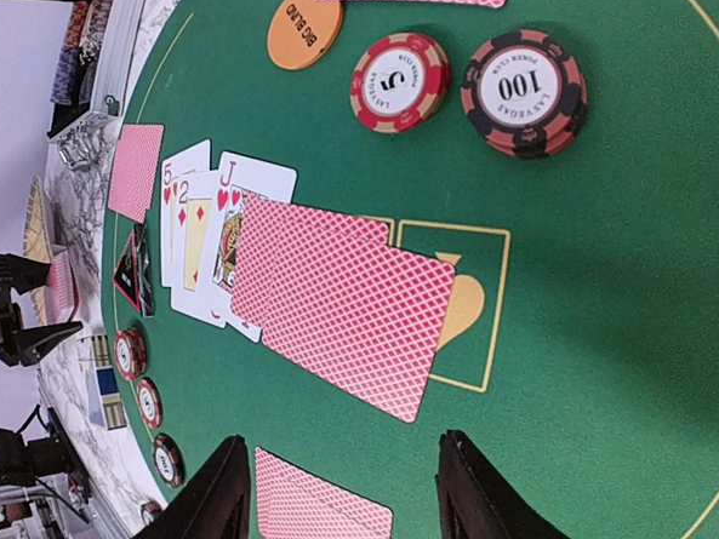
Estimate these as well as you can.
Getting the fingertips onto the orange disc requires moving 17 millimetres to the left, 104 millimetres up and 151 millimetres forward.
